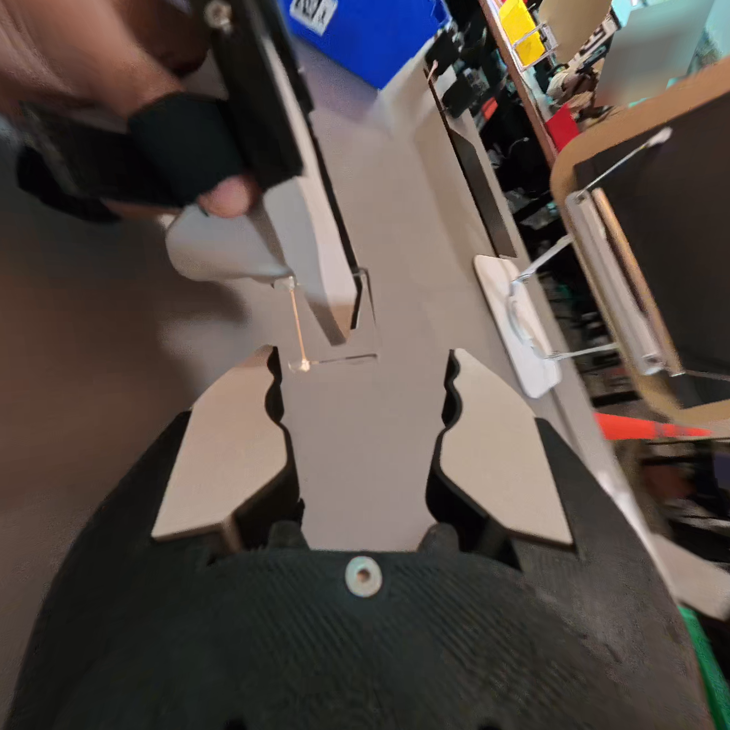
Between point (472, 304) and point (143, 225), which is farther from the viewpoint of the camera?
point (472, 304)

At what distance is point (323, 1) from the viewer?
0.975ft

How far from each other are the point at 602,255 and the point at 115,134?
40.6 centimetres

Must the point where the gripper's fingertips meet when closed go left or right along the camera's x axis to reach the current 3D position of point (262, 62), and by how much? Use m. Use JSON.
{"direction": "left", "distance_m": 0.026}

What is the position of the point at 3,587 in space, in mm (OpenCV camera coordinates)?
(-127, 78, 108)

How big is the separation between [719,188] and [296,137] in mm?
438

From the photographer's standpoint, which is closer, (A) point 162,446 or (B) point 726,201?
(A) point 162,446

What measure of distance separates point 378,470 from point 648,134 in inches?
17.34

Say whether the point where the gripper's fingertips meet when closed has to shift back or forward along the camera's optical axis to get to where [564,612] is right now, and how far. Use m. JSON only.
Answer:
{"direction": "back", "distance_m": 0.098}

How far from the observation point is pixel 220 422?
0.281 feet

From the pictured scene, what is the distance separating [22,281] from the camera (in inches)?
5.26

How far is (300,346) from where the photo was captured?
21.5cm

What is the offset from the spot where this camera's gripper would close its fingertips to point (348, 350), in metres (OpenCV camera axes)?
(-0.012, -0.004, 0.084)

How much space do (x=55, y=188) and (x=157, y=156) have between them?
0.081m

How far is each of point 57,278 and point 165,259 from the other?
4.8cm

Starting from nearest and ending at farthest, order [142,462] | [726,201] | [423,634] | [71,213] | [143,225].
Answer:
[423,634] → [142,462] → [71,213] → [143,225] → [726,201]

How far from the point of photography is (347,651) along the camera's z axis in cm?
4.3

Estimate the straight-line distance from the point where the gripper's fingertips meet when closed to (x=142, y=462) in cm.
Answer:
9.4

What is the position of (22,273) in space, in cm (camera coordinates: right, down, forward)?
(-15.0, -4.0, 13.4)

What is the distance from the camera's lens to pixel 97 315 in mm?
147

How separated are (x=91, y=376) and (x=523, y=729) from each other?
180 mm

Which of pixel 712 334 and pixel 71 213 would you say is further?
pixel 712 334

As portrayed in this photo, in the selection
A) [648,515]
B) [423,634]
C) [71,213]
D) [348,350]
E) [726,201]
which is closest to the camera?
[423,634]

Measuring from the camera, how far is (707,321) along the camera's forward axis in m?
0.305

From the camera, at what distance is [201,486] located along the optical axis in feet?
0.224

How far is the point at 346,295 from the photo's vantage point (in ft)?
0.363

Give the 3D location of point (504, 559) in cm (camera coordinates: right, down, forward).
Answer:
(2.9, 4.0, 6.3)
